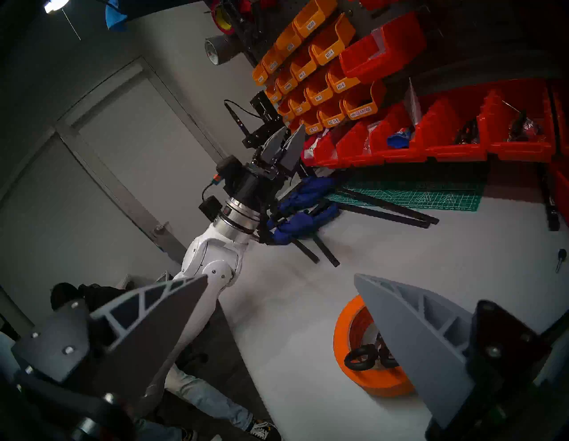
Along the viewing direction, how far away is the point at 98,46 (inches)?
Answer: 61.8in
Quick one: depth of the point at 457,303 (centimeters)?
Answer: 23.7cm
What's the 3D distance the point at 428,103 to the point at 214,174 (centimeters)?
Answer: 215.5cm
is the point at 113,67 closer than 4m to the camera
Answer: Yep
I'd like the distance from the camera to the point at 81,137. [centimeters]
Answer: 169.0cm
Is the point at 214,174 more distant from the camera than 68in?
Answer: Yep
